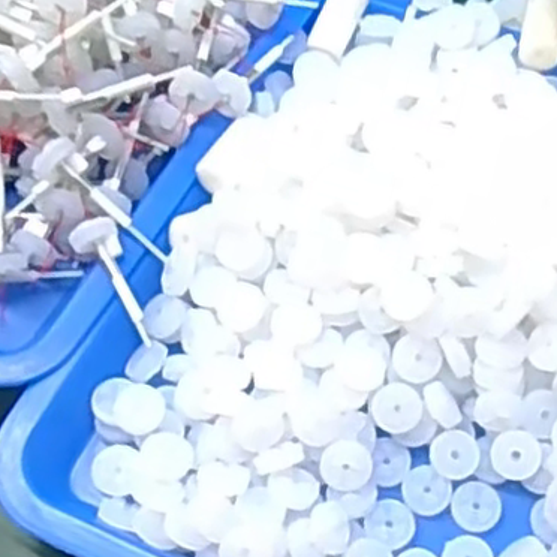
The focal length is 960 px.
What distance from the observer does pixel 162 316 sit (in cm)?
42.6

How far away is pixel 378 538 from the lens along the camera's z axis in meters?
0.38

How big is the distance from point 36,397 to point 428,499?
168 mm

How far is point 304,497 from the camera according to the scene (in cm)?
38.2

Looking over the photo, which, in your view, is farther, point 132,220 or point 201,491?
point 132,220

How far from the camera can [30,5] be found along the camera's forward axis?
1.388ft

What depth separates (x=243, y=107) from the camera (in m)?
0.46

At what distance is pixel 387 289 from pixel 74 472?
0.15 m

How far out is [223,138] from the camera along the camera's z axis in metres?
0.45

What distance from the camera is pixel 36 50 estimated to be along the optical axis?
0.41 metres

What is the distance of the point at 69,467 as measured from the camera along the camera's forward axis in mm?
405

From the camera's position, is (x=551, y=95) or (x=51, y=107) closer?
(x=51, y=107)

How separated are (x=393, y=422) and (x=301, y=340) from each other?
52 millimetres

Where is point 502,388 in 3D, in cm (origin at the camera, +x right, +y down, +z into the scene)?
(9.3, 4.6, 38.9)

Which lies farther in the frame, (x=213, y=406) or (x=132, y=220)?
(x=132, y=220)

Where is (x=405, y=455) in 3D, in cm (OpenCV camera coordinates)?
(5.4, 7.5, 40.0)

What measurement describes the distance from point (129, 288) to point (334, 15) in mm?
184

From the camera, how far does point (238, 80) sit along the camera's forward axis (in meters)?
0.46

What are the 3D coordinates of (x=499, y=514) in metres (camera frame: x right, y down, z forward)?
(0.091, 0.097, 0.385)

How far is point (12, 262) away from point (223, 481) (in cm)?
13.4

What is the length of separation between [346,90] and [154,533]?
0.23 meters
